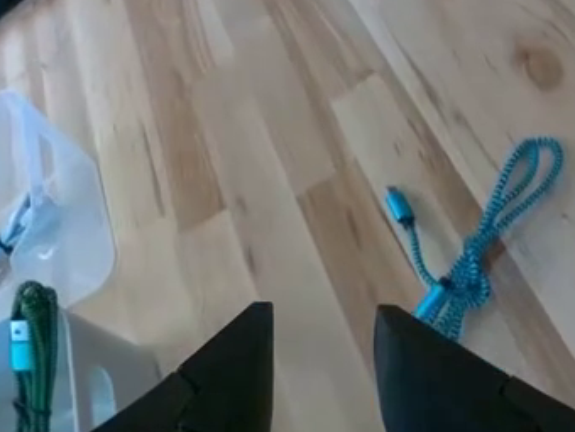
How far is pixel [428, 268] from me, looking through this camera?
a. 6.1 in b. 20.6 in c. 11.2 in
c.
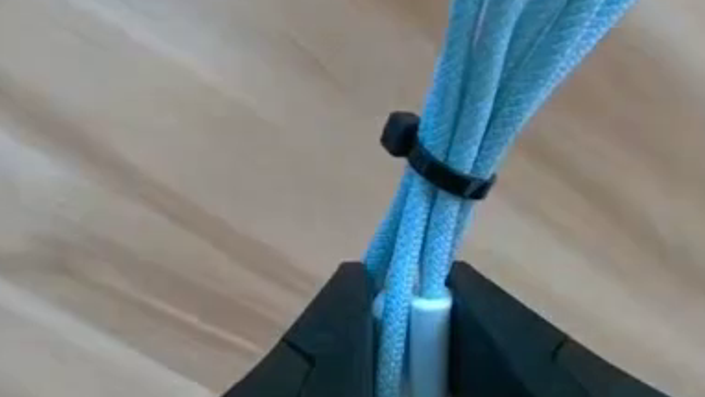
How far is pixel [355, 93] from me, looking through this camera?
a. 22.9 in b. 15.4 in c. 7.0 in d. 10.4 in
c.
